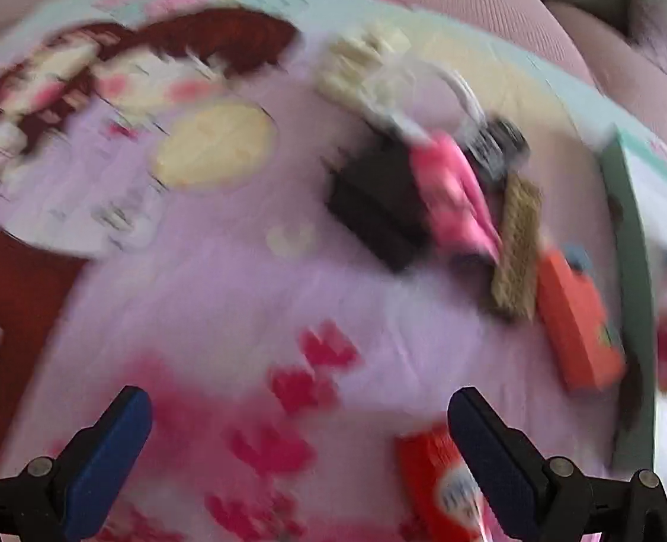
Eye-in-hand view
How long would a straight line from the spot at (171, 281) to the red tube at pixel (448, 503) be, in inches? Just about 5.3in.
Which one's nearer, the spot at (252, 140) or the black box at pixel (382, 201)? The nearer one is the black box at pixel (382, 201).
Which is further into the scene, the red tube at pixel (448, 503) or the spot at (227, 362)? The spot at (227, 362).
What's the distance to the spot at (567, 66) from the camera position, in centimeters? The depth is 32.8cm.
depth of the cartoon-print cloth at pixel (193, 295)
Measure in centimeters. About 13.8cm from the camera.
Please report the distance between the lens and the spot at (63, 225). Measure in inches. Approximately 5.6in.
